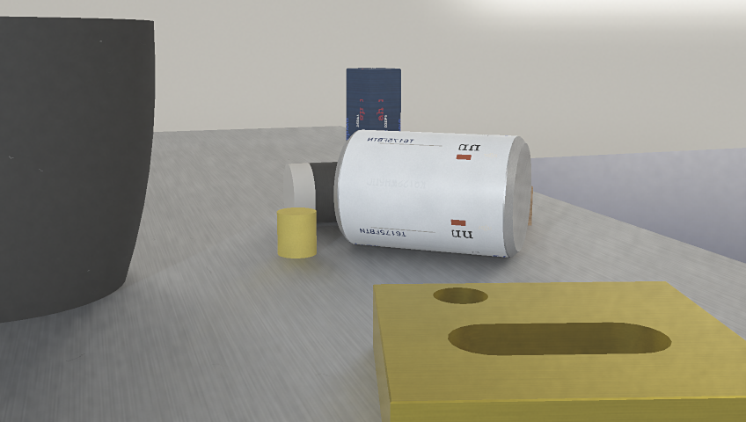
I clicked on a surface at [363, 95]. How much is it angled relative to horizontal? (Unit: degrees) 90
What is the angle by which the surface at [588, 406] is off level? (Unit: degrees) 90
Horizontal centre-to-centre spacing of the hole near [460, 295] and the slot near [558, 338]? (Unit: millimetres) 58
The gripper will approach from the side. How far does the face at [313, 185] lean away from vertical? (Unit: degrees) 25
